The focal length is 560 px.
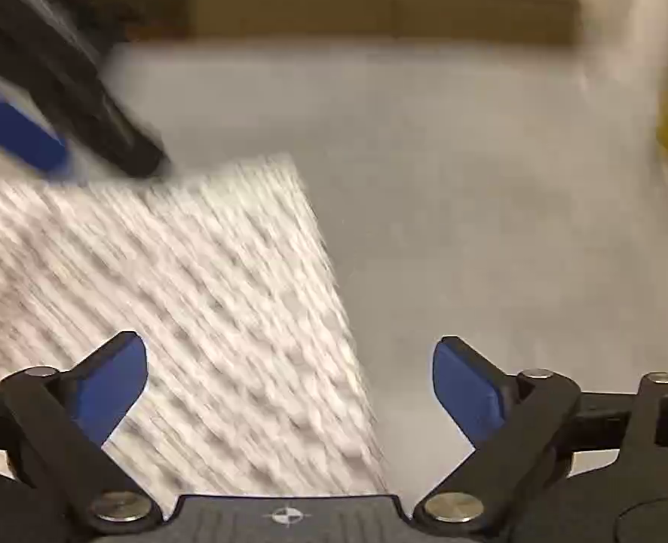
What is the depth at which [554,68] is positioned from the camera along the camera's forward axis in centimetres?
60.5

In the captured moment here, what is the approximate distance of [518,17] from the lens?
150.4 cm

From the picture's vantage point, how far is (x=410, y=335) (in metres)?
0.262

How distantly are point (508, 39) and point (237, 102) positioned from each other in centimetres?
136.4

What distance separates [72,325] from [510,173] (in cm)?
30.8

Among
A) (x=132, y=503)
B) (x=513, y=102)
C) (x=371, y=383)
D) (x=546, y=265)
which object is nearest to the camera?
(x=132, y=503)

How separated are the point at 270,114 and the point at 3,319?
0.921 ft

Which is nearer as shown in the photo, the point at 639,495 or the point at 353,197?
the point at 639,495

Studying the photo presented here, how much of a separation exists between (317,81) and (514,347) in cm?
34.4

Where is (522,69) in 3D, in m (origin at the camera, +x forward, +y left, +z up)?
(0.593, -0.220, 0.227)

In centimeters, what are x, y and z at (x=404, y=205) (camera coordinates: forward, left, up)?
(34.7, -4.4, 4.1)

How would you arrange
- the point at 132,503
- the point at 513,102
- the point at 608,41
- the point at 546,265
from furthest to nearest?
the point at 608,41
the point at 513,102
the point at 546,265
the point at 132,503

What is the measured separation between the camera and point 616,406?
8.2 cm

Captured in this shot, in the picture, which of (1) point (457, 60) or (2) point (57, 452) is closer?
(2) point (57, 452)

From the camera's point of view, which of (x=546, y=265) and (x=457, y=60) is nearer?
(x=546, y=265)

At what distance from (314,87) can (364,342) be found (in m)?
0.315

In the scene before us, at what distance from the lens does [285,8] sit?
1450 millimetres

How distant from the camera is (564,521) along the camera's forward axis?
5.7cm

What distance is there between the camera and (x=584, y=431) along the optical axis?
8.1 cm

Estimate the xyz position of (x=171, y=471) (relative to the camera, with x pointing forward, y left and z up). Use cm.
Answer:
(19.0, 5.8, -7.4)

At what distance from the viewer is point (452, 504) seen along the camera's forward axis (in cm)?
6.1

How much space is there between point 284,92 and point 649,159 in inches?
13.11

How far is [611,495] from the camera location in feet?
0.196
